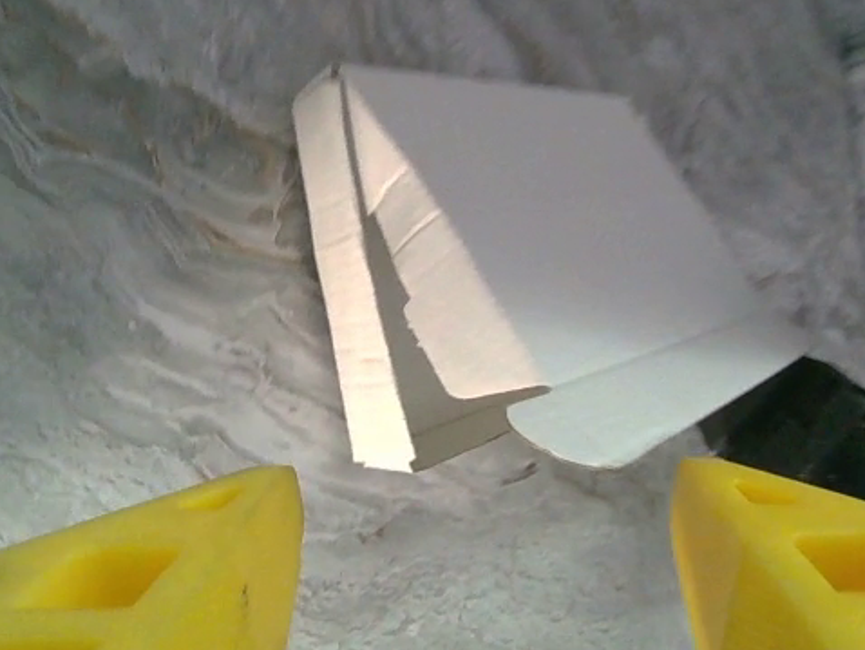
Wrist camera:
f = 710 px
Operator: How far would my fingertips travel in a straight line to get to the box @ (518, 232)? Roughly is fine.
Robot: around 0.15 meters
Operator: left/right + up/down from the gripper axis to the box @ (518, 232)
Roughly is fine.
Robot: 0.01 meters right and 0.03 meters down
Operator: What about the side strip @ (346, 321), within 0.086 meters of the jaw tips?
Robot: no
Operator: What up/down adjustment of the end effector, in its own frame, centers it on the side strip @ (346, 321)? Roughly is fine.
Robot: 0.06 meters down
